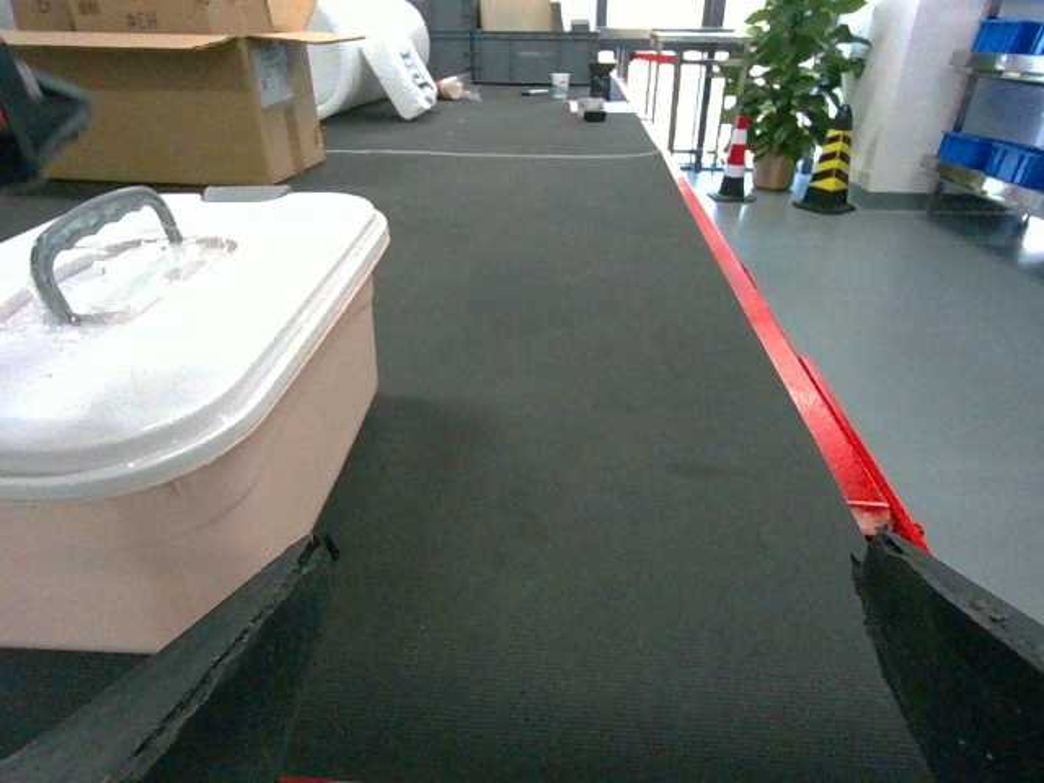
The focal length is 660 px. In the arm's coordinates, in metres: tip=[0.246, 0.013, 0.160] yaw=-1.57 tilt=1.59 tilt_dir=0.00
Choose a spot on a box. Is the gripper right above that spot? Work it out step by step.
Box: pixel (163, 491)
Where the gripper would land: below the picture
Error right in the picture ~ -0.158 m
Error up in the picture ~ 0.129 m
Picture right, in the arm's axes = (cos(yaw), sin(yaw)) = (cos(-1.57), sin(-1.57)) = (0.001, -1.000)
Picture up, in the arm's axes = (-sin(yaw), cos(yaw)) = (1.000, 0.001)
Move = error right * picture right + error up * picture up = -0.158 * (0.001, -1.000) + 0.129 * (1.000, 0.001) = (0.129, 0.158) m
Goal = tip + move = (0.246, 0.013) + (0.129, 0.158) = (0.375, 0.171) m
Distance to move = sqrt(0.129**2 + 0.158**2) = 0.204 m
Lined up (within 0.02 m)? 0.204 >= 0.02, so no
